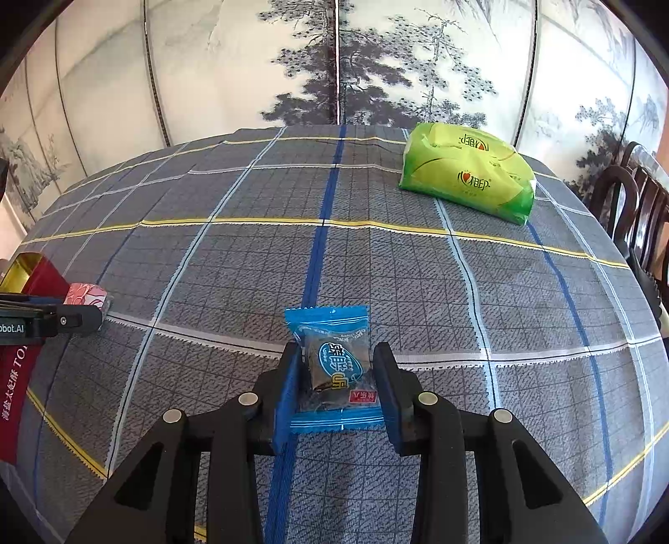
The green tissue pack at (468, 176) appears at a camera distance of 19.0 cm.
Taking depth into account, the green tissue pack at (468, 176) and the blue snack packet at (333, 368) are 19.5 cm apart.
From the camera's viewpoint, the farther of the surface at (450, 293) and the blue snack packet at (333, 368) is the surface at (450, 293).
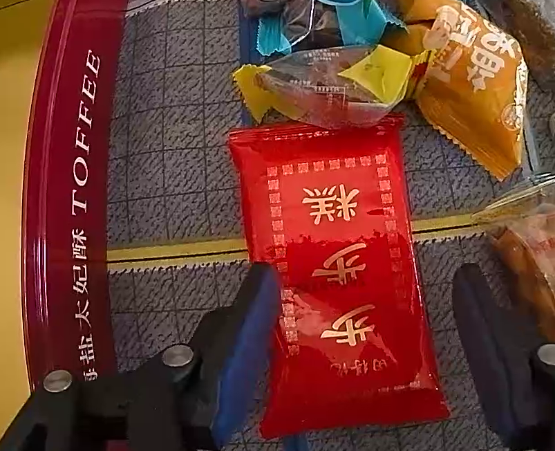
The red packet at (339, 270) appears at a camera distance of 13.1 cm.
Taking depth into account, the surface at (502, 328) and the red packet at (339, 270) are 5.9 cm apart.
From the camera's viewpoint, the farther of the surface at (524, 371) and the surface at (440, 188) is the surface at (440, 188).
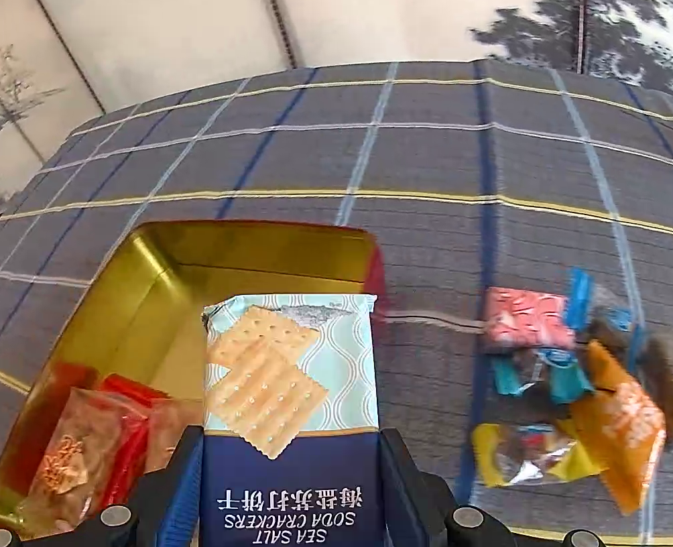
The gold tin at (128, 285) appears at a camera distance of 26.4 cm.
Taking depth into account, the surface at (102, 30) and the surface at (10, 44) are 36.8 cm apart.
From the camera's viewpoint, the farther of the surface at (11, 404) and the surface at (509, 449) is the surface at (11, 404).
